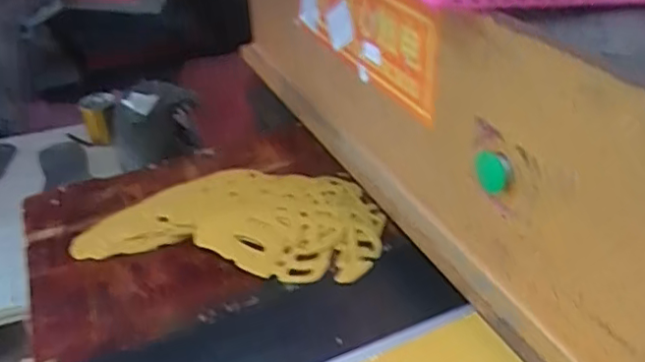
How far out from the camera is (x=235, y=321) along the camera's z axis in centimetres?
69.4

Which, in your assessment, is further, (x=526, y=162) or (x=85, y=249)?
(x=85, y=249)

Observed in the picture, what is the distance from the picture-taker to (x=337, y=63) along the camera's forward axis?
77.0 cm

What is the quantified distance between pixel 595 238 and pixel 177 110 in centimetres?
85.5

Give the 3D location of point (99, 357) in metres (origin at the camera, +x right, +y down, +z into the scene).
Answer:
(-0.249, 0.197, 0.679)

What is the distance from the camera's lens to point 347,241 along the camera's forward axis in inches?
30.49

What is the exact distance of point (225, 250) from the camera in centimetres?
76.0

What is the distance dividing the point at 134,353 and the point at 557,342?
17.47 inches

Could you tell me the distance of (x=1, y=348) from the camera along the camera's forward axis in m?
1.350

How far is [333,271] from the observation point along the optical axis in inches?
29.03

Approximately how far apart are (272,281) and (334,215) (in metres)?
0.125

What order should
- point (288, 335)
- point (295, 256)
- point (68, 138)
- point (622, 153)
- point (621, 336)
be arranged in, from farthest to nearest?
point (68, 138)
point (295, 256)
point (288, 335)
point (621, 336)
point (622, 153)

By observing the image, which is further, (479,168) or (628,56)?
(479,168)

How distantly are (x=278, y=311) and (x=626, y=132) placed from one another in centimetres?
42.7

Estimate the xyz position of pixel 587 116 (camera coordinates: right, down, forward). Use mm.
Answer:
(190, -46, 436)

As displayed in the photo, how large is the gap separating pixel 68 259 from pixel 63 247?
2.2cm

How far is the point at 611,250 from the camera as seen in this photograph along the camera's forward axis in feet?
1.530

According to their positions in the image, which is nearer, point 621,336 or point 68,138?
point 621,336

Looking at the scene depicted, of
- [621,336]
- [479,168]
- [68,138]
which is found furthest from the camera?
[68,138]

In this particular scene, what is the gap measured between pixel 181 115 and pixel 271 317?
0.596 m

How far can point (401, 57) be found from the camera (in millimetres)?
653

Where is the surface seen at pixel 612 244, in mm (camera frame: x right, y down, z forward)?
(222, 49, 465)

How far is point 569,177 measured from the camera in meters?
0.484
